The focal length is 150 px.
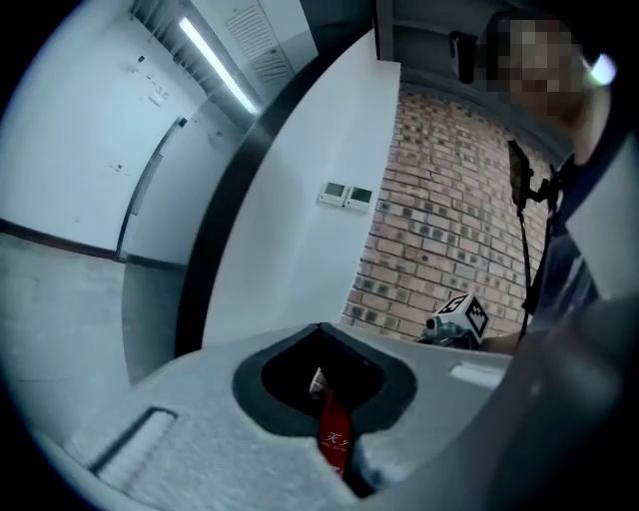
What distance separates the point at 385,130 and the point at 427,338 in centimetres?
93.6

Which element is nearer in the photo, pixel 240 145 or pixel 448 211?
pixel 240 145

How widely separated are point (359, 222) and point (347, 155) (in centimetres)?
28.7

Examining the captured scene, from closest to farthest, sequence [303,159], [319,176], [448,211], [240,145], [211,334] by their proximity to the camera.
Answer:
[240,145], [211,334], [303,159], [319,176], [448,211]

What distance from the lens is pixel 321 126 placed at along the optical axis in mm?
372

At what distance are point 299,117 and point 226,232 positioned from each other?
0.296 meters

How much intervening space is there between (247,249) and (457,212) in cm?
86.1

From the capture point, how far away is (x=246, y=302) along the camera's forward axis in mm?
303

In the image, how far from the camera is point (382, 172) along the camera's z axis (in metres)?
0.662

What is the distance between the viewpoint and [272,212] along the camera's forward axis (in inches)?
12.15

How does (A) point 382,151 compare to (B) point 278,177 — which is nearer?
(B) point 278,177

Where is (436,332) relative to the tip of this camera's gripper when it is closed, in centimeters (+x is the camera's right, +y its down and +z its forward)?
(19.5, 9.0, 9.3)

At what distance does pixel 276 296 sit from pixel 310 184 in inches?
14.06

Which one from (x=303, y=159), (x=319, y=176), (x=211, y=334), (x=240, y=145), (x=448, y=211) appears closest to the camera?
(x=240, y=145)

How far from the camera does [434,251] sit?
557mm

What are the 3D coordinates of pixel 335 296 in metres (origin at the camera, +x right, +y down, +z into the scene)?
(0.052, 0.149, 0.472)

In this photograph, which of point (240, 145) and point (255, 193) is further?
point (255, 193)

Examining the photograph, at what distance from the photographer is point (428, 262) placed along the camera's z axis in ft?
1.826

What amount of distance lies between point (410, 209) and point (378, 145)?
0.343m

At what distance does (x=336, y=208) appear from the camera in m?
0.504

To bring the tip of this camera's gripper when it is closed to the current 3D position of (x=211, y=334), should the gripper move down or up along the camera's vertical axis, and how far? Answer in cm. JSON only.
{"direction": "down", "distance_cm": 10.4}

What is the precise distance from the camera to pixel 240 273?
268mm

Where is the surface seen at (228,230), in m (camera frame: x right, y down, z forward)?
(-0.133, -0.030, 0.197)

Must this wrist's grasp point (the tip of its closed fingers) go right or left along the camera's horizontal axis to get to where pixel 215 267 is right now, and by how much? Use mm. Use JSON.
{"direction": "left", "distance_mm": 159}

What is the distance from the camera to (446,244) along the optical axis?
0.549 m

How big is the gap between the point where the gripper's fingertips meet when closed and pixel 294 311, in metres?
0.408

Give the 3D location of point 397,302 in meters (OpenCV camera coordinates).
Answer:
(0.321, 0.215, 0.560)
